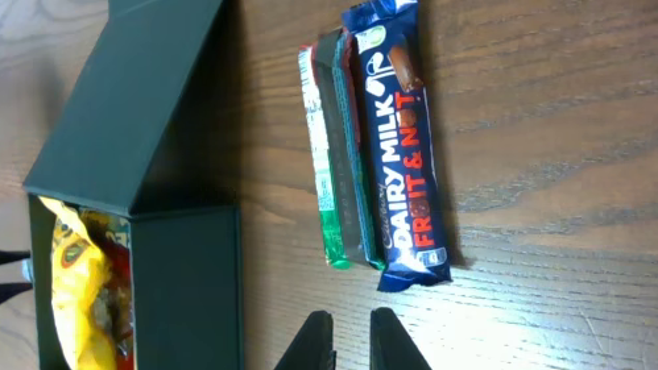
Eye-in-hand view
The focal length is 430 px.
<question>distance the point at (x=53, y=21) and the point at (x=636, y=352)
A: 32.1 centimeters B: 63.8 centimeters C: 16.1 centimeters D: 127.0 centimeters</question>
<answer>B: 63.8 centimeters</answer>
<question>Camera distance of the point at (x=143, y=49)?
A: 34.3 centimeters B: 161.3 centimeters C: 74.3 centimeters</question>
<answer>A: 34.3 centimeters</answer>
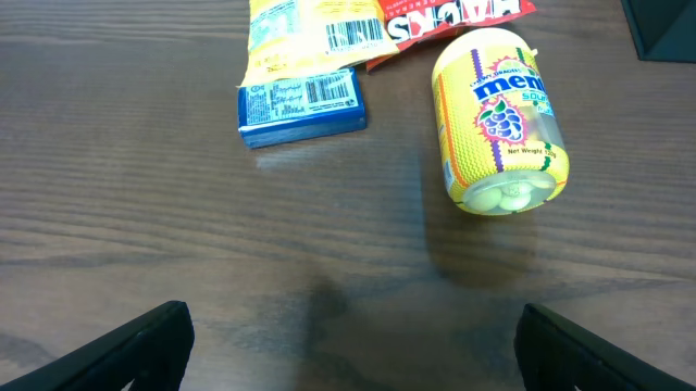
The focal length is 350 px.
<question>distance the point at (x=625, y=120) and the point at (x=339, y=270)
A: 41.4 centimeters B: 20.2 centimeters</question>
<answer>B: 20.2 centimeters</answer>
<question>Camera distance of the point at (x=438, y=281)?
A: 11.8 centimeters B: 18.0 centimeters</question>
<answer>B: 18.0 centimeters</answer>
